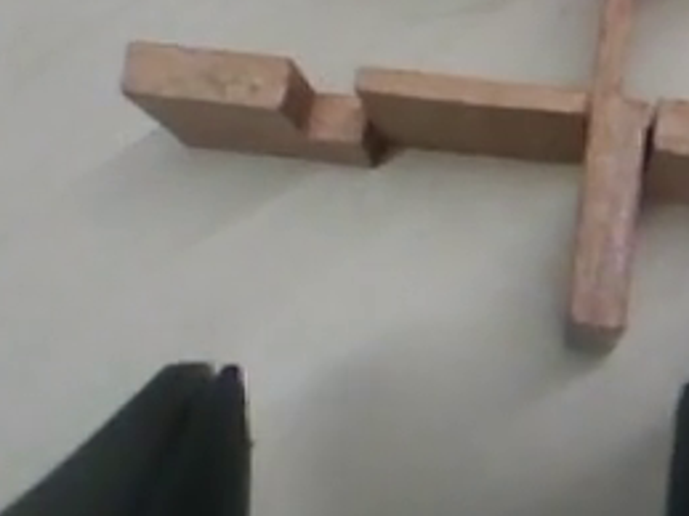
> Of the two, the spot at pixel (187, 421) and the spot at pixel (333, 363), which one is farther back?
spot at pixel (333, 363)
> Based on this photo, what's the distance between the spot at pixel (682, 349) and the wooden lattice puzzle located at (621, 19) (mm)?
39
> The wooden lattice puzzle located at (621, 19) is how far from the camera (mm)?
136
> How far does the camera sit from the spot at pixel (573, 379) (mm)?
150
> Tell me how far into the scene the spot at pixel (634, 331) sits, measured from the camera. Use mm.
149
> Tell me the distance from the camera to the spot at pixel (296, 413). Use mm.
155
> How far are the spot at pixel (333, 363) and the spot at pixel (634, 331) from each other (mm)?
35
> What is the depth value of the spot at pixel (682, 349) (mm)?
148
